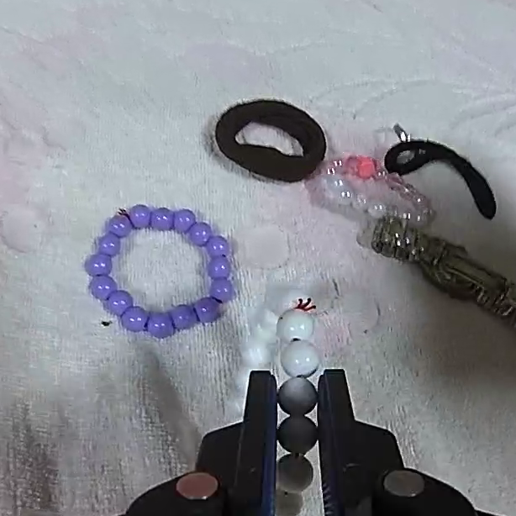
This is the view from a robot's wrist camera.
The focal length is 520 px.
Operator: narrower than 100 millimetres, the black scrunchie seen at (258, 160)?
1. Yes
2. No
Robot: 1. Yes
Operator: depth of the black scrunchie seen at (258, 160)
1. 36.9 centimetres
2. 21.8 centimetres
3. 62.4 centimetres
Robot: 2. 21.8 centimetres
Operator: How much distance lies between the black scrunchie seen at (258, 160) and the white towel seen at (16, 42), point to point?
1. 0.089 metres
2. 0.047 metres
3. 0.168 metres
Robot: 3. 0.168 metres
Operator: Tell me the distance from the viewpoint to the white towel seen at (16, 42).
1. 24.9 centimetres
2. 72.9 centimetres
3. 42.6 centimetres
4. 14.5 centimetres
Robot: 1. 24.9 centimetres
